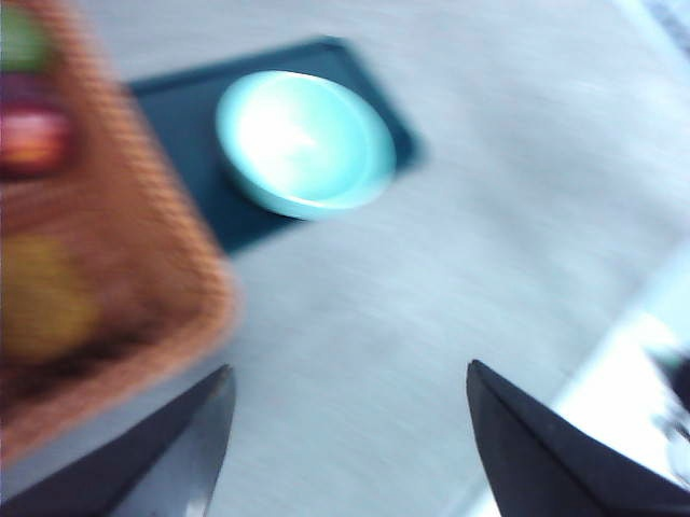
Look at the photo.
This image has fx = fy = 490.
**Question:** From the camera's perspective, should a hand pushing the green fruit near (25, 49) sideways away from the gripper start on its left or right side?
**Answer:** Right

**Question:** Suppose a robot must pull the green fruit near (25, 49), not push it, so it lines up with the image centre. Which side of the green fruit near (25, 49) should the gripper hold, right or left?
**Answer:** Right

